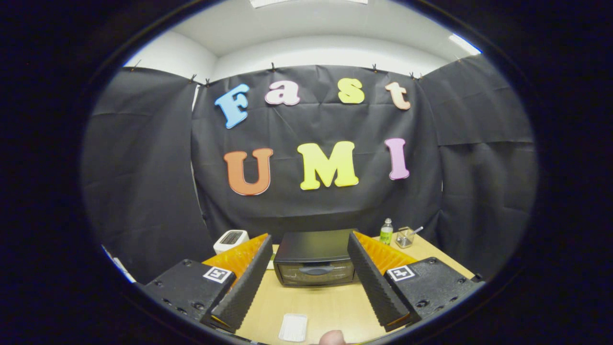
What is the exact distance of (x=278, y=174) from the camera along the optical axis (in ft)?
3.044

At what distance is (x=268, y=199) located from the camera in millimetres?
916

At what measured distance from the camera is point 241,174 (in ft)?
2.990

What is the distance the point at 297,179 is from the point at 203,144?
740 millimetres

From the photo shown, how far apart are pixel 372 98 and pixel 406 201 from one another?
3.009 ft

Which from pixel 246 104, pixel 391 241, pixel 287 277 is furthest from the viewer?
pixel 246 104

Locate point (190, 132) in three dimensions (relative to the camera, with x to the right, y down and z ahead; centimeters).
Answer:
(-91.4, -36.9, 85.3)

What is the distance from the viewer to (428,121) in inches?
37.81

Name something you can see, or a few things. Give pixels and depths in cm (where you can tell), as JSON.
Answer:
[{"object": "white appliance", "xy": [231, 240], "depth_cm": 58.4}, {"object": "small bottle", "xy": [385, 231], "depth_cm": 64.0}, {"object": "wooden table", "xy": [330, 306]}, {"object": "clear container", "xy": [404, 237]}, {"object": "small white tray", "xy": [292, 327]}, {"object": "toaster oven", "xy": [316, 258], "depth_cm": 43.5}]

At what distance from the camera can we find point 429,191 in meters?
0.945

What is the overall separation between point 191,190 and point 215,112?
0.692m

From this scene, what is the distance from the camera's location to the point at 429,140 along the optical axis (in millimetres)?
961

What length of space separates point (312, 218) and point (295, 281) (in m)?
0.514

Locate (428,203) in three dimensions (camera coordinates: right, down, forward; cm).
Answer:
(94.3, 26.7, 94.8)

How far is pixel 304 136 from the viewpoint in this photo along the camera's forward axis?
94.7cm

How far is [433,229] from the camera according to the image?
0.942 metres

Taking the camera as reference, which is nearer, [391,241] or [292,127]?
[391,241]

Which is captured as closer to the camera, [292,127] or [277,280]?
[277,280]
